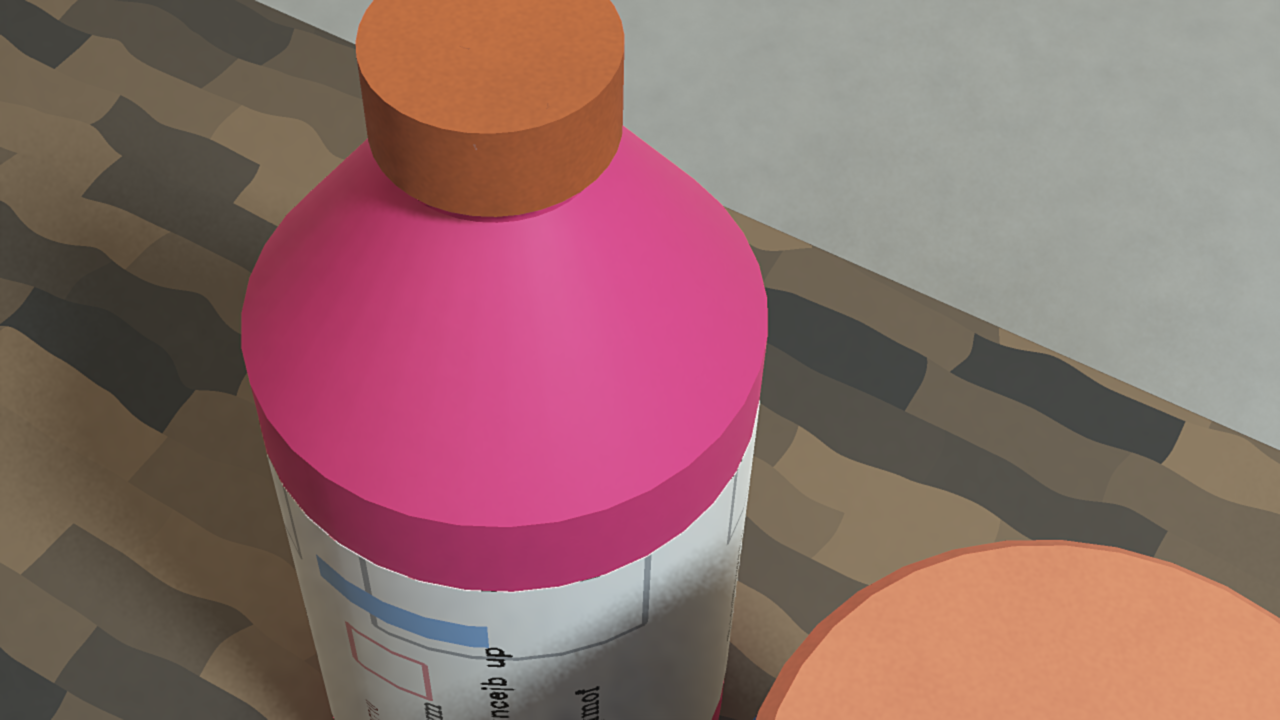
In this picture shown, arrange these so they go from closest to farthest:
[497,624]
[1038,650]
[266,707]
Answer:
[1038,650]
[497,624]
[266,707]

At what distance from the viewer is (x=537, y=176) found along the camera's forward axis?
19.5 cm

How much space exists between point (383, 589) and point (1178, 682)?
10.1cm

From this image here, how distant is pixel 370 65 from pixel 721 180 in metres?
1.456

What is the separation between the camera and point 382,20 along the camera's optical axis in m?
0.199

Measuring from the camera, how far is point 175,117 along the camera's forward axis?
0.404 meters

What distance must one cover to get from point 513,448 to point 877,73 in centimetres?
157.2

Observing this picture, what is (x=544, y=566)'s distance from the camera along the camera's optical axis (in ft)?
0.723

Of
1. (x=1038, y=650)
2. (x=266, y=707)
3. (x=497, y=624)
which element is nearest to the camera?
(x=1038, y=650)

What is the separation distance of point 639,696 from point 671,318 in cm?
6.9

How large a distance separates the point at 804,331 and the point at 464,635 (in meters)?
0.153

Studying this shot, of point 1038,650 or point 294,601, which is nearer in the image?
point 1038,650

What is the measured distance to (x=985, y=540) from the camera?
0.338 meters

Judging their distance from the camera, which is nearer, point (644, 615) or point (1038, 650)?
point (1038, 650)

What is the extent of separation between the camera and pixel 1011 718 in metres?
0.182

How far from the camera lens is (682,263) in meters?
0.218

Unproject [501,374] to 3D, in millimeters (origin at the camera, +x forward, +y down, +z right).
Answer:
(207, 2, -16)

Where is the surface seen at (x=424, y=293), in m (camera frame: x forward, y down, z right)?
(0.206, -0.008, -0.025)

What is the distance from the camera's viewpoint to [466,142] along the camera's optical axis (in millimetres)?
189

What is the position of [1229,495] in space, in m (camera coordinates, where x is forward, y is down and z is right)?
(0.346, 0.027, 0.116)

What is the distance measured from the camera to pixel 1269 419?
148.3 cm

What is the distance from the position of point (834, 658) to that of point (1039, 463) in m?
0.174

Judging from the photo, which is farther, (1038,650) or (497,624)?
(497,624)
